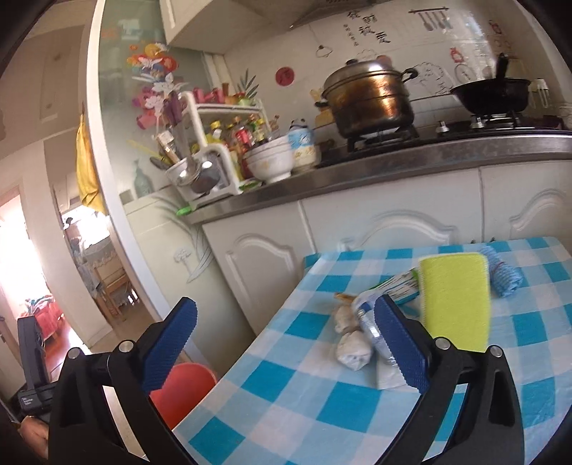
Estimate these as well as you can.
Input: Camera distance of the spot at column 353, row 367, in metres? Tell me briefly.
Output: The spot at column 353, row 367 lies at roughly 0.220 metres from the camera.
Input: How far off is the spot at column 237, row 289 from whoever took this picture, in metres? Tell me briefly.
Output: From the lens, the spot at column 237, row 289 is about 0.805 metres away.
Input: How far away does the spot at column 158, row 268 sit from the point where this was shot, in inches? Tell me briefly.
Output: The range from the camera to the spot at column 158, row 268 is 26.9 inches.
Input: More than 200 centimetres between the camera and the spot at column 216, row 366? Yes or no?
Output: No.
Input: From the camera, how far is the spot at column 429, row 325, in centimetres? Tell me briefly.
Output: The spot at column 429, row 325 appears at a camera distance of 18.3 centimetres.
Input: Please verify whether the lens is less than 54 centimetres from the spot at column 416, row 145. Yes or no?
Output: Yes.
